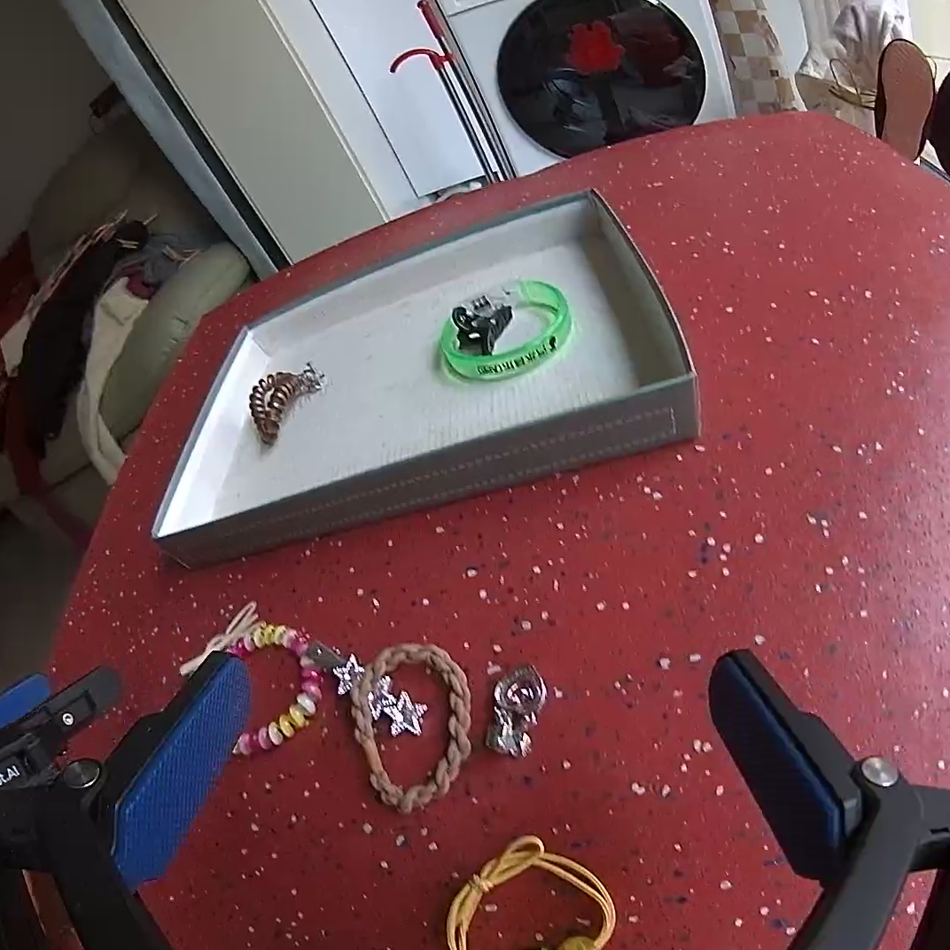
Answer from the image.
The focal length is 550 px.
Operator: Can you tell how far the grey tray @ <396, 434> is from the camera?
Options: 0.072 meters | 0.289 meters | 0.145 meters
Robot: 0.289 meters
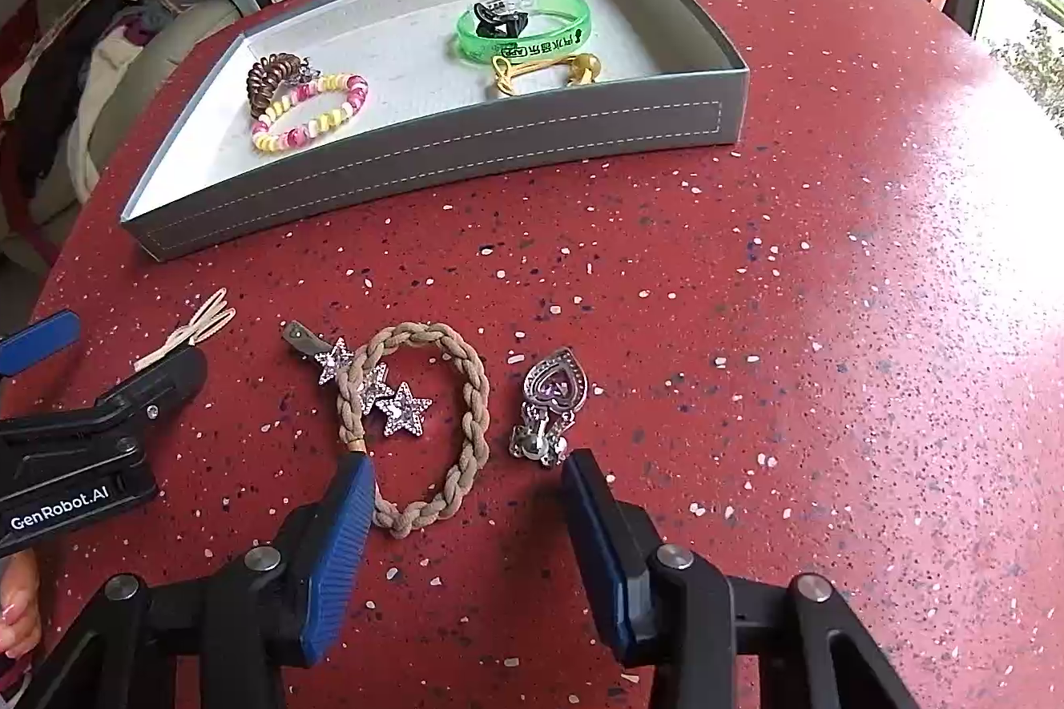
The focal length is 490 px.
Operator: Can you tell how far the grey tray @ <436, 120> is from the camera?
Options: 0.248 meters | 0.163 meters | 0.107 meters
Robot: 0.163 meters
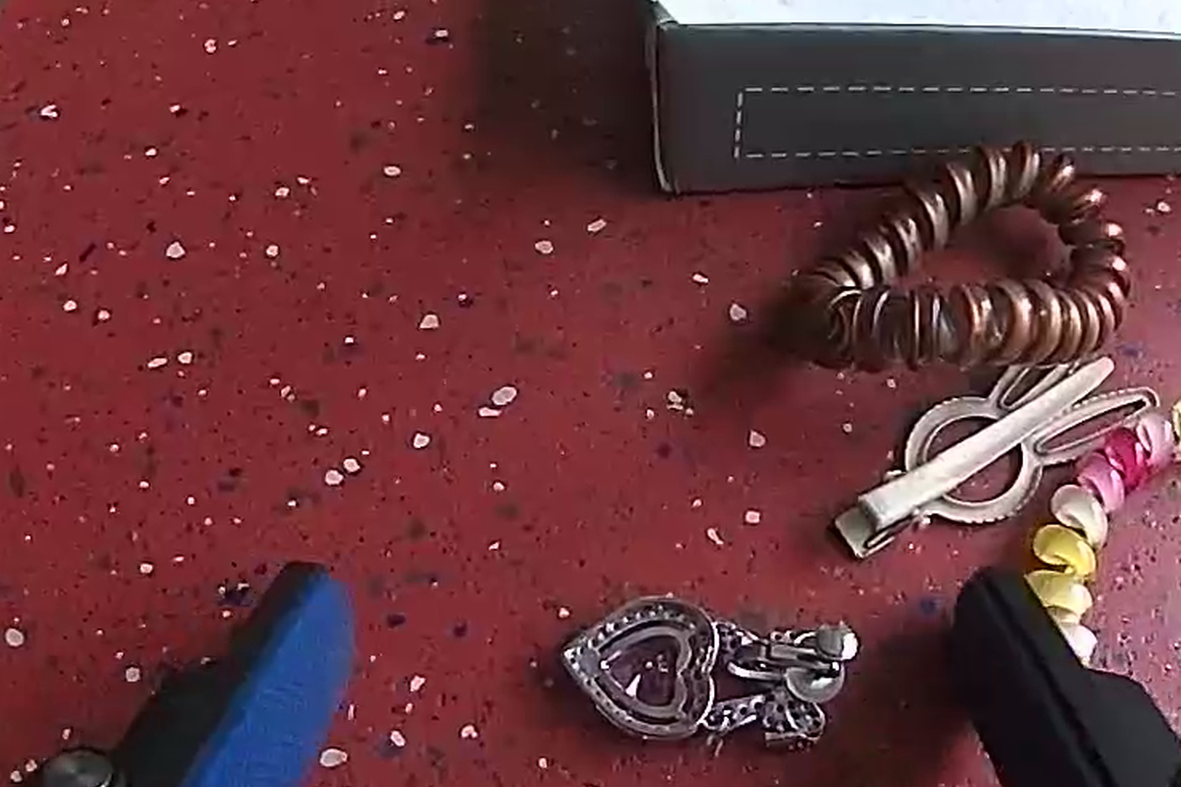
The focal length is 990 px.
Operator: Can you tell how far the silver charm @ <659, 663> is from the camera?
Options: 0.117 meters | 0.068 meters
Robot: 0.117 meters
